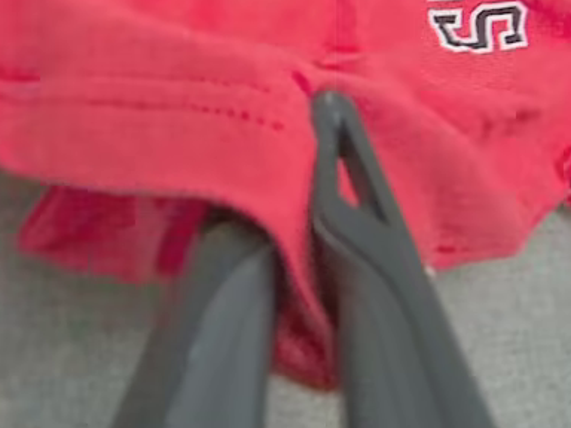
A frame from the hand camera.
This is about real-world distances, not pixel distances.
Between the spot at column 467, row 88 and the spot at column 549, row 345, the distance is 0.098 metres.
The nearer to the camera, of the spot at column 23, row 366 and the spot at column 467, row 88, is the spot at column 23, row 366.
Measured from the camera, the spot at column 497, row 109 is 0.284 metres away.
